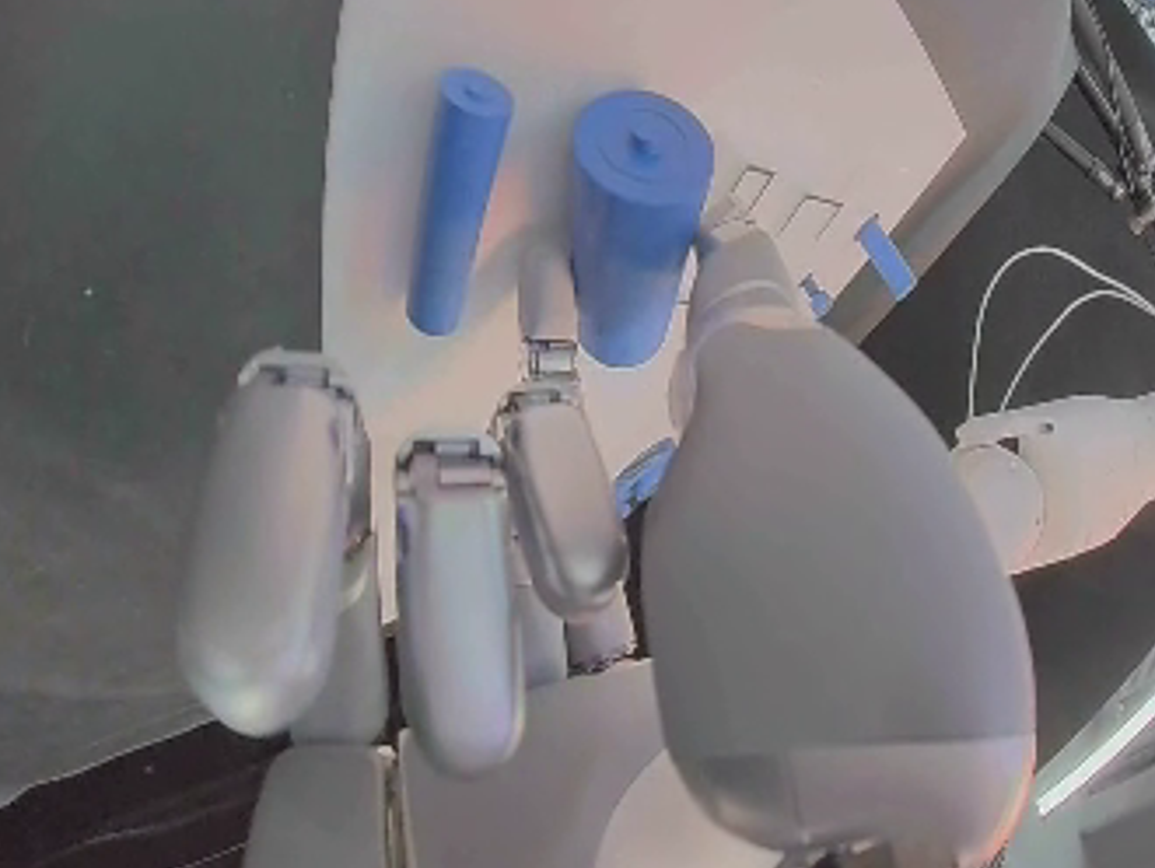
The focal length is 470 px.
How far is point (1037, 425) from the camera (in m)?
0.32
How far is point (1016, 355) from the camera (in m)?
0.62
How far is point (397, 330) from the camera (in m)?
0.12
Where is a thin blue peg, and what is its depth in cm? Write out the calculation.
Pixel: (460, 197)
Opposite edges: (433, 335), (481, 70)
Size in the image = sqrt((481 - 433)^2 + (335 - 70)^2) = 269 px
Actual size ≈ 5.0 cm
Depth = focal length * actual size / size in the image = 470 * 5.0 / 269 = 8.7 cm
